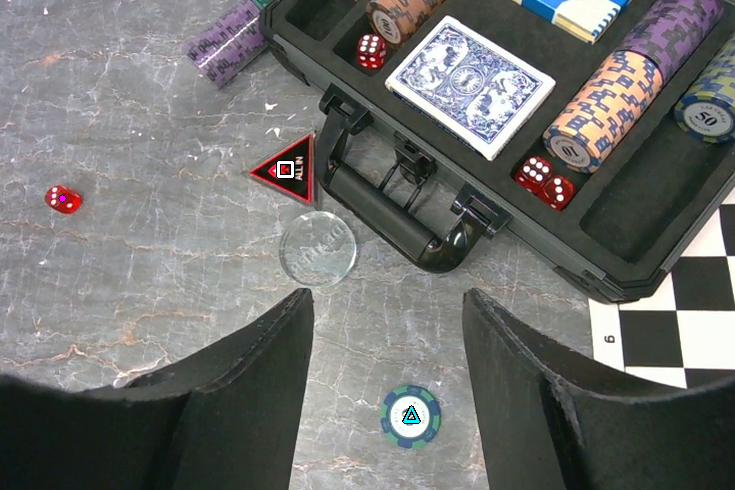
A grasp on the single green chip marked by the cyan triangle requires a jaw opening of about 4.0 cm.
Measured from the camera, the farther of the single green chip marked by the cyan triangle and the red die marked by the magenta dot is the red die.
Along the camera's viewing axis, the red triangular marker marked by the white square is 34.7 cm out.
